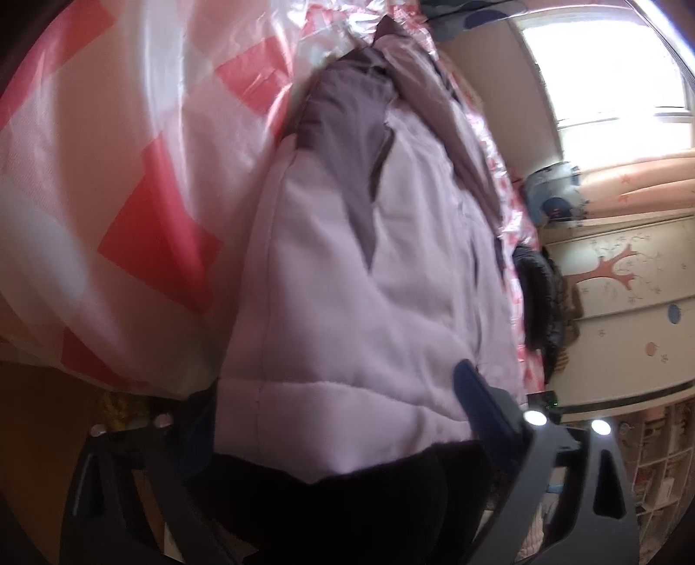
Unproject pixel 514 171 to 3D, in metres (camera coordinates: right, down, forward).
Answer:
(0.930, -0.673, 1.185)

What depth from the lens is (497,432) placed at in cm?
7.3

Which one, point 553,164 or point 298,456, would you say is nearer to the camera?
point 298,456

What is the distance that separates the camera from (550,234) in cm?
147.8

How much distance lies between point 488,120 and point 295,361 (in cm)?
142.6

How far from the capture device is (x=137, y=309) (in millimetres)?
62

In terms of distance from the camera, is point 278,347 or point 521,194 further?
point 521,194

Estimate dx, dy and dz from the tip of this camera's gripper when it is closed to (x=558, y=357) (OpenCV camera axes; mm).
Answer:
(1297, 381, 1110)

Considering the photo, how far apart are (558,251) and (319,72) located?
2.03m

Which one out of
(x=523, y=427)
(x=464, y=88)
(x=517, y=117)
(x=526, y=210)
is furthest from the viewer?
(x=526, y=210)

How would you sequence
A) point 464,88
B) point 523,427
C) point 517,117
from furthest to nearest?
1. point 517,117
2. point 464,88
3. point 523,427

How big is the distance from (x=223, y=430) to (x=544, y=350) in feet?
4.20

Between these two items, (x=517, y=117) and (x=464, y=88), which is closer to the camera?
(x=464, y=88)

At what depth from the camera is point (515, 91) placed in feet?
2.60

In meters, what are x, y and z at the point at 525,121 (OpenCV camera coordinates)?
(0.875, -0.837, 0.911)

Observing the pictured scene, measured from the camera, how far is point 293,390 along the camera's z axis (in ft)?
0.25

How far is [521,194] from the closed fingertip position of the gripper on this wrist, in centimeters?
153.1

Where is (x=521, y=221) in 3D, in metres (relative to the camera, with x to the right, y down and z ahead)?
(0.762, -0.307, 0.982)

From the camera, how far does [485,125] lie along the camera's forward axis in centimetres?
84.2

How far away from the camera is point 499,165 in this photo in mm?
896

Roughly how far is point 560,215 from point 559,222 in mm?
104

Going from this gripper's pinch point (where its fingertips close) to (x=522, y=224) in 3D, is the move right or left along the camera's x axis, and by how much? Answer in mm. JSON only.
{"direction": "right", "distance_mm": 781}

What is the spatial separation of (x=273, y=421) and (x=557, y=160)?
1.68 meters

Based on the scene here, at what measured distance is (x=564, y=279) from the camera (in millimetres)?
1208

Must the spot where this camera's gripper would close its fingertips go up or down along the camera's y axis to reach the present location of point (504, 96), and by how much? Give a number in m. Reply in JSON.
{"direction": "up", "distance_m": 0.939}

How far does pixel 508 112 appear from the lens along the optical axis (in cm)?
90.5

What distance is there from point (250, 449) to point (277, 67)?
0.547ft
